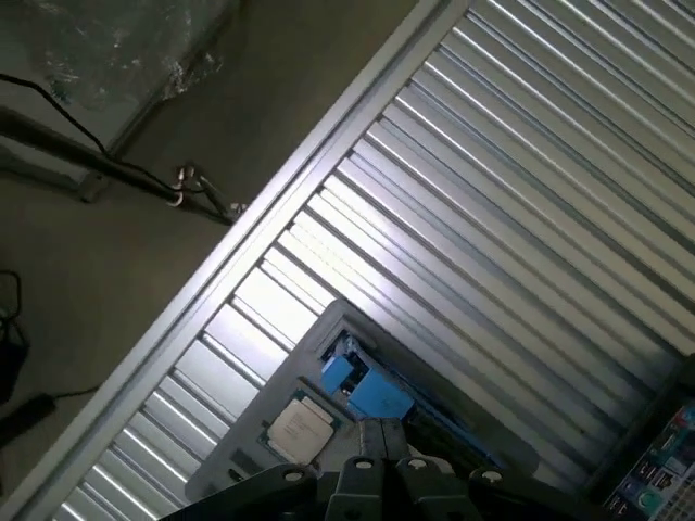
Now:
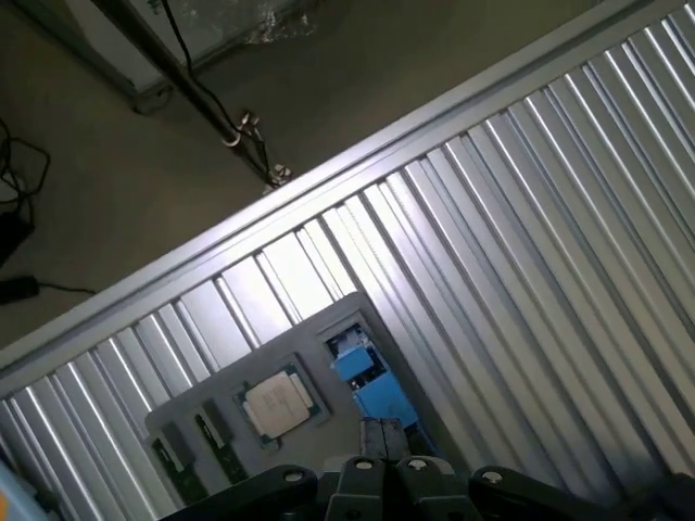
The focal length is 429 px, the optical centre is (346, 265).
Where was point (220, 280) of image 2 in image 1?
[206, 336]
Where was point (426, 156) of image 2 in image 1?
[353, 151]
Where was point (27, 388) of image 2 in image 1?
[63, 504]
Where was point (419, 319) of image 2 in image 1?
[406, 306]
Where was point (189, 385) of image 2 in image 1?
[214, 444]
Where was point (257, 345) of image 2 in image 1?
[263, 383]
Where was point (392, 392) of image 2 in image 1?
[384, 387]
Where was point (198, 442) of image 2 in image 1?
hidden
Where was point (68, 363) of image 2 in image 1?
[93, 466]
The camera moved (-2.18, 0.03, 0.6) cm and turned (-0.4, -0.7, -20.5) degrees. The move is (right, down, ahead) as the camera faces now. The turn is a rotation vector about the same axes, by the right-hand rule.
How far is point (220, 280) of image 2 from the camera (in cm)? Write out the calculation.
In image 1: (206, 336)
Lens distortion: small
Corrected for the turn = (206, 336) rotated by (0.4, 0.7, 20.5) degrees = (196, 280)
Disparity in x = 196 - 220 = -24 px
Pixels from centre = 196 - 346 = -150 px
Depth = (focal length × move right - pixels from centre × move ahead) / disparity = (429 × (-2.18) - (-150) × 0.6) / (-24) = (-935.22 - (-90)) / (-24) = -845.22 / (-24) = 35.2 cm
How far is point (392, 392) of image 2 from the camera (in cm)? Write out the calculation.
In image 1: (384, 387)
Lens distortion: small
Corrected for the turn = (384, 387) rotated by (0.4, 0.7, 20.5) degrees = (345, 390)
Disparity in x = 345 - 392 = -47 px
Pixels from centre = 345 - 346 = -1 px
Depth = (focal length × move right - pixels from centre × move ahead) / disparity = (429 × (-2.18) - (-1) × 0.6) / (-47) = (-935.22 - (-0.6)) / (-47) = -934.62 / (-47) = 19.9 cm
